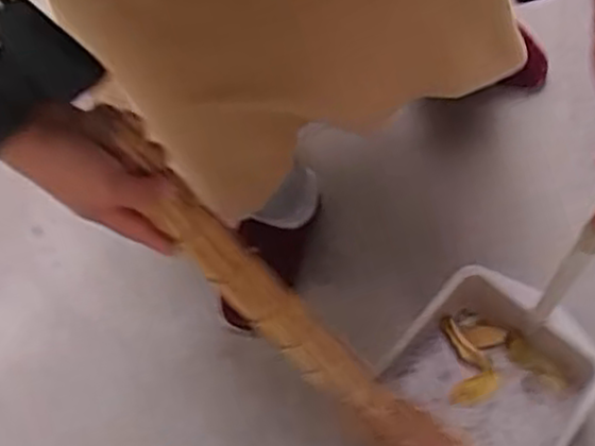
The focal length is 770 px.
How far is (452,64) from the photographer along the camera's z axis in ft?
2.937

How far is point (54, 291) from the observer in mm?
1138

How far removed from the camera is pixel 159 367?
1.059 m

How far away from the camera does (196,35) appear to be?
2.311ft

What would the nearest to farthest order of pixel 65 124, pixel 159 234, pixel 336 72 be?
pixel 65 124 → pixel 159 234 → pixel 336 72

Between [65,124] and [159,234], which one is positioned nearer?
[65,124]

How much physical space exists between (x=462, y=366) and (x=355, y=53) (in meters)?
0.440

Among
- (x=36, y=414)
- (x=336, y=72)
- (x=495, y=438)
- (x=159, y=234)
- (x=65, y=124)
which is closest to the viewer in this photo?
(x=65, y=124)

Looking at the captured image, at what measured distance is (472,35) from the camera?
869 mm

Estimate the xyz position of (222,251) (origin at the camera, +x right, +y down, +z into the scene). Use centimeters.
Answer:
(-5.4, 2.1, 60.4)

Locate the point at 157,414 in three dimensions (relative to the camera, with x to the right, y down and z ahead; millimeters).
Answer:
(-174, 248, 1039)

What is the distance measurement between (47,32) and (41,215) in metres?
0.726

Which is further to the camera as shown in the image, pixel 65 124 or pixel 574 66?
pixel 574 66

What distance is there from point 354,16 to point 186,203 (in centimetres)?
30.2

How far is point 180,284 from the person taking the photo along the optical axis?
3.546 feet

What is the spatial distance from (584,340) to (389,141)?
1.373 feet

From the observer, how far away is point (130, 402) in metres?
1.056

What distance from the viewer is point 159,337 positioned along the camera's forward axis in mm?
1073

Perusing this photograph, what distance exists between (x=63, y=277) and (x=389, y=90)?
1.806 feet

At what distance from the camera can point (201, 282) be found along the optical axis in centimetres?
107.2

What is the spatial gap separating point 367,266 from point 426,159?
0.186 m

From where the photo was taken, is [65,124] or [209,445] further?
[209,445]

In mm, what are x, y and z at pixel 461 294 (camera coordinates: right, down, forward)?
(225, 98, 1025)
